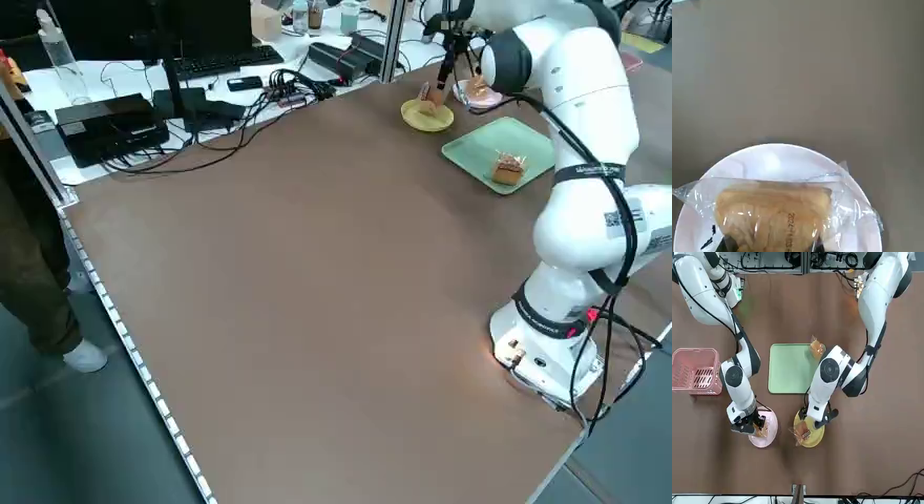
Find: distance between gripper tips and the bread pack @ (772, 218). About 14 millimetres from the bread pack @ (772, 218).
